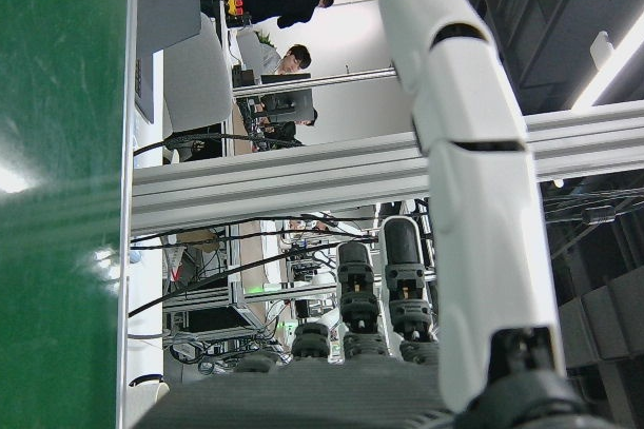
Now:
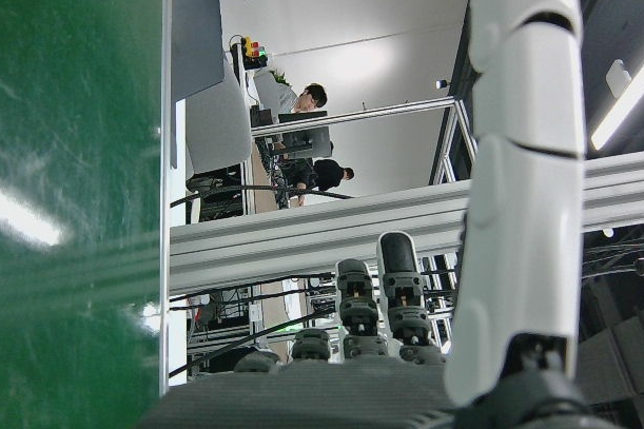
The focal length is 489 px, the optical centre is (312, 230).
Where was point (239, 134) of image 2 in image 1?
[220, 92]
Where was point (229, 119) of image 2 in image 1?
[209, 77]
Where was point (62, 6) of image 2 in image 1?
out of view
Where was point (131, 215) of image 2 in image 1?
[90, 139]
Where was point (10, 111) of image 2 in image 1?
out of view
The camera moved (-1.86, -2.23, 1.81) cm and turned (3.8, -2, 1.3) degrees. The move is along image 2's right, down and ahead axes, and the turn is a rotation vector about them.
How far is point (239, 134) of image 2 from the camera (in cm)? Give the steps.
Match in image 1: (220, 92)
Lens distortion: small
Corrected for the turn = (220, 92) rotated by (-3.8, 2, -1.3) degrees = (236, 129)
Parallax in y = 129 - 134 = -5 px, too small to triangulate
Estimated depth: about 187.1 cm
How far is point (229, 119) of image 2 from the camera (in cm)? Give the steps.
Match in image 1: (209, 77)
Lens distortion: small
Corrected for the turn = (209, 77) rotated by (-3.8, 2, -1.3) degrees = (225, 115)
Parallax in x = 225 - 229 = -4 px, too small to triangulate
Estimated depth: about 182.9 cm
